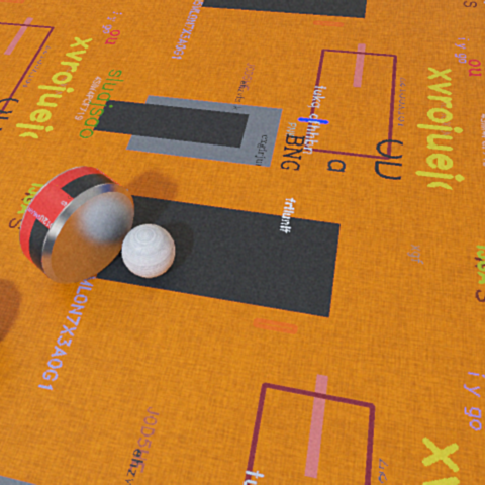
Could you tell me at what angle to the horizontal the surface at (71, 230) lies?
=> 90 deg
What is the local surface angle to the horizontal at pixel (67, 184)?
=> 4 deg
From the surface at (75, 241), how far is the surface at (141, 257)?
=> 49 mm
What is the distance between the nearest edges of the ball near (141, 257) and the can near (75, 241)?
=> 4 mm
